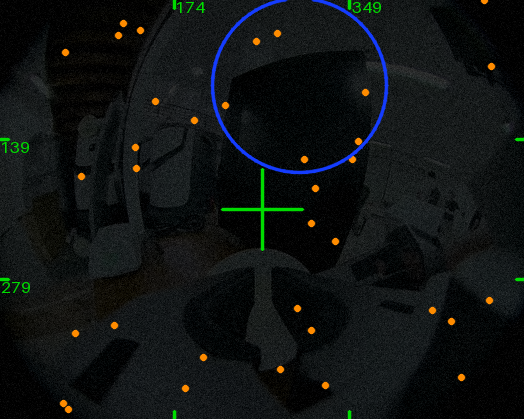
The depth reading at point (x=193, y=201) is 49 inches.
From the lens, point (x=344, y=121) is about 7 inches away.
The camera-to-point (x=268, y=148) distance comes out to 10 inches.
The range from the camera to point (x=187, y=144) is 41 inches.
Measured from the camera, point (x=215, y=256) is 11 inches away.
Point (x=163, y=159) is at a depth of 38 inches.
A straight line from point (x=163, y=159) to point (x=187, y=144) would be 11 inches long.
